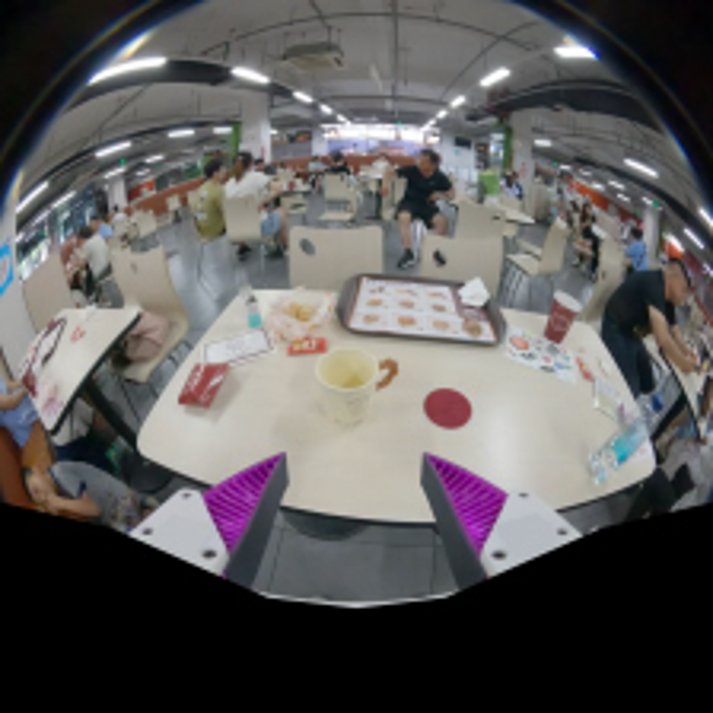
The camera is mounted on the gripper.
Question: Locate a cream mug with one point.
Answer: (348, 377)

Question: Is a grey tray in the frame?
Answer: Yes

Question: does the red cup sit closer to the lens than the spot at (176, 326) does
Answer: Yes

